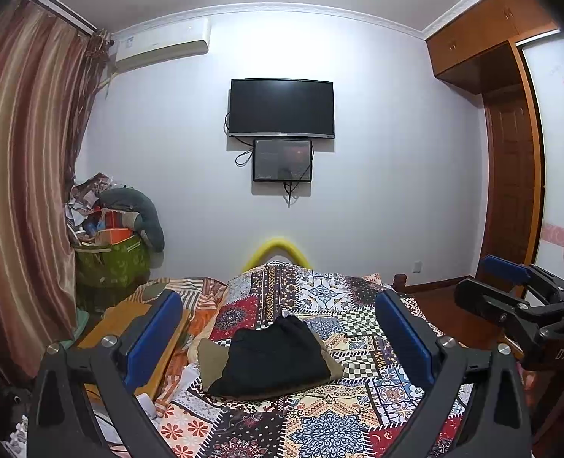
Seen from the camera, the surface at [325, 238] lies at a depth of 1.75 metres.
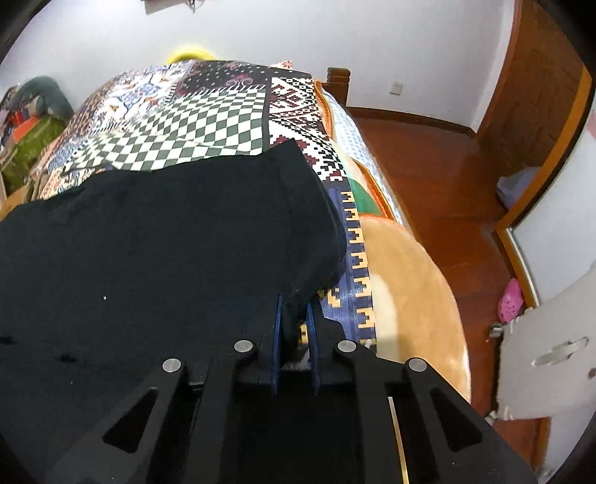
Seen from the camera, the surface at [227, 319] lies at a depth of 0.11 metres.
